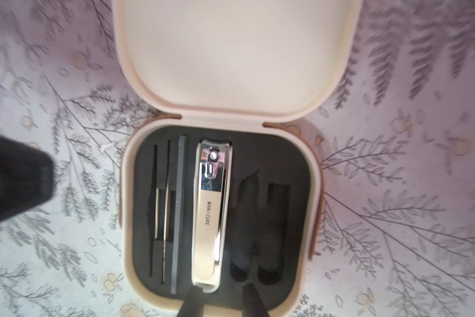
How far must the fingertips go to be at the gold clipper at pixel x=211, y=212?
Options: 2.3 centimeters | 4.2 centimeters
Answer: 4.2 centimeters
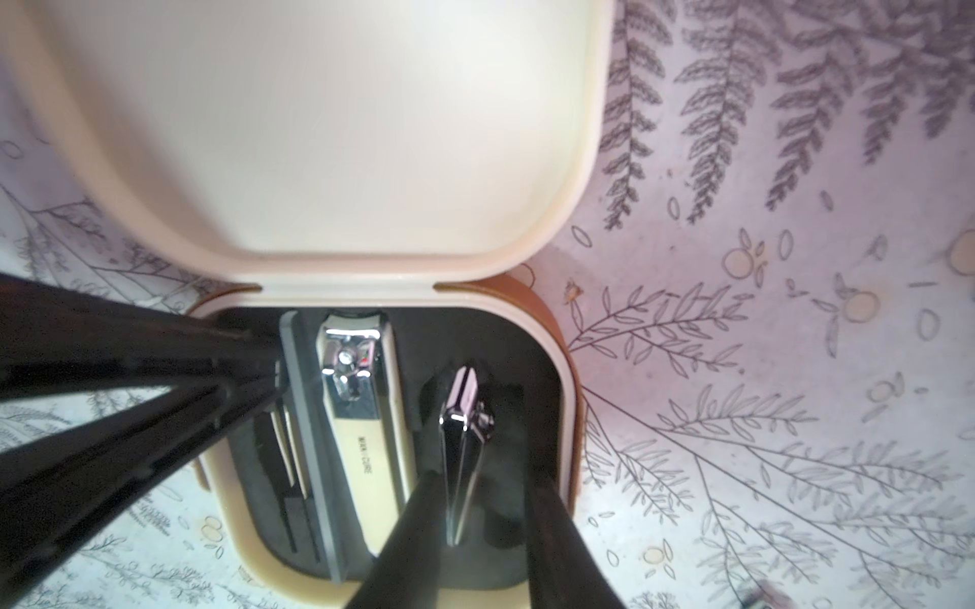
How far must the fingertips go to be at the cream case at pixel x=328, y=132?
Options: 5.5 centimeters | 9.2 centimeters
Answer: 9.2 centimeters
